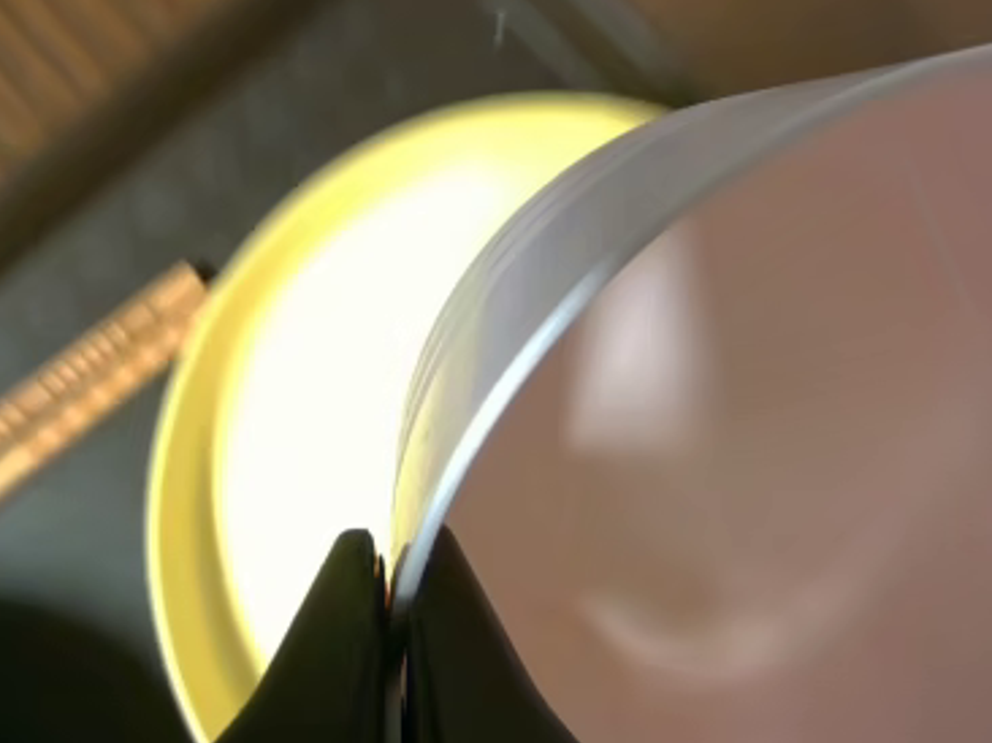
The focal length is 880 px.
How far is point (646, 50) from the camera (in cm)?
23.2
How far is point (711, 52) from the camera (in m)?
0.241
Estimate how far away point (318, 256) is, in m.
0.206
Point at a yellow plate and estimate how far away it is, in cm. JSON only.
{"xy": [272, 462], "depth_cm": 20.0}
